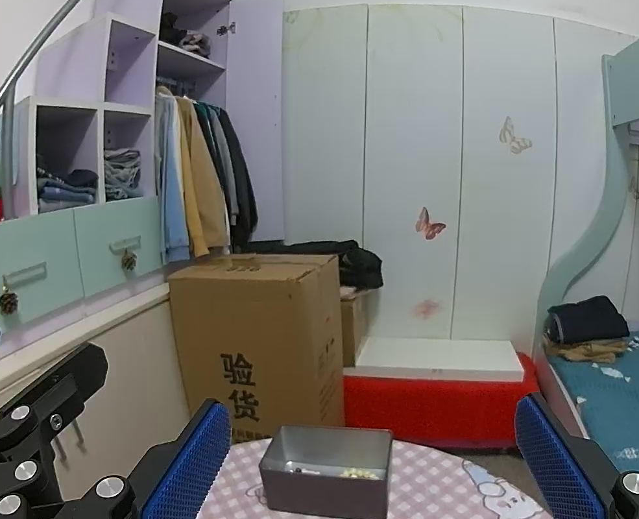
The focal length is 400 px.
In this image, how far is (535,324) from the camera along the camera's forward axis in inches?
61.93

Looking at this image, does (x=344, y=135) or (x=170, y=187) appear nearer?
(x=170, y=187)

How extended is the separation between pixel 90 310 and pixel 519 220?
5.245ft

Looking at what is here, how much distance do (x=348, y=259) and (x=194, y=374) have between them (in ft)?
2.22

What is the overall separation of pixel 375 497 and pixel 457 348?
1.33m

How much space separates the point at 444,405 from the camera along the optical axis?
1.37 meters

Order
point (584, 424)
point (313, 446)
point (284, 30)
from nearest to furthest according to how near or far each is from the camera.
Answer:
point (313, 446) → point (584, 424) → point (284, 30)

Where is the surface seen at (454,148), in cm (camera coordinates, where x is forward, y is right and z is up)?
(154.9, 54.4, 47.0)

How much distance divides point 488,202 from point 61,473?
67.92 inches

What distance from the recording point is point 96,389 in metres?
0.13

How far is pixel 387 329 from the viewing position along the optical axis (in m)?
1.77

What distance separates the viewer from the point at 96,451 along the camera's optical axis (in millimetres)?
831

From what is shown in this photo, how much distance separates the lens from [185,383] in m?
1.23

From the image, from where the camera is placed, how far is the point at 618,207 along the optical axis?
1345mm

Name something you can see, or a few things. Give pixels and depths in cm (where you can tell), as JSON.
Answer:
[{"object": "tall cardboard box", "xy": [259, 342], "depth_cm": 109.4}, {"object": "grey metal tin", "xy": [325, 475]}, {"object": "white board", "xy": [437, 360], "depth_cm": 149.1}]

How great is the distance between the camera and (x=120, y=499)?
6.5 centimetres

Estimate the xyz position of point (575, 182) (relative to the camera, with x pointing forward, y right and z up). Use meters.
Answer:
(1.416, 1.054, 0.351)

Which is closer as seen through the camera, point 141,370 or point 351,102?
point 141,370
